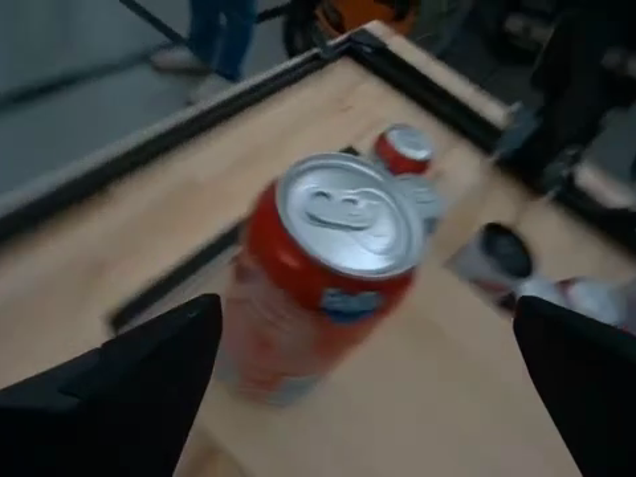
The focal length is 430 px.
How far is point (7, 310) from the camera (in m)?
0.332
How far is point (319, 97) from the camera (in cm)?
64.4
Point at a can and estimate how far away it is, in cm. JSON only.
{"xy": [329, 256], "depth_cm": 13.1}
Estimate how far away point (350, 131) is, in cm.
62.0
